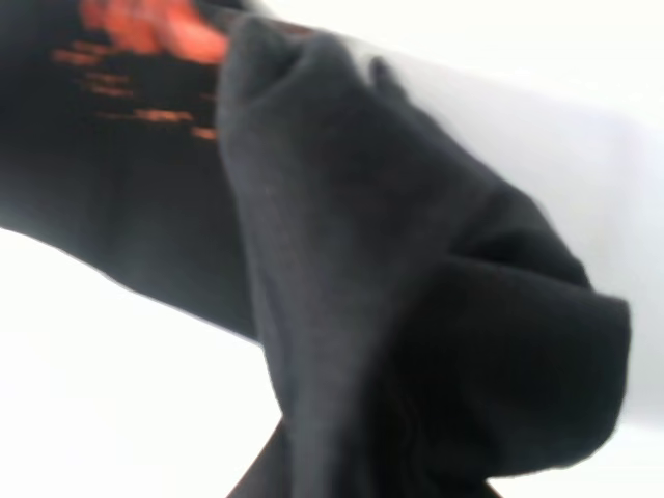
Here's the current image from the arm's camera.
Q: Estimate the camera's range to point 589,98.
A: about 22.8 centimeters
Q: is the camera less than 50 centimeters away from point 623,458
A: yep
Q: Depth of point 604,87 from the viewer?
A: about 22.5 centimeters
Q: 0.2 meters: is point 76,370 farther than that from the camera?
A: yep
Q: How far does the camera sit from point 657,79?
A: about 21.7 centimeters
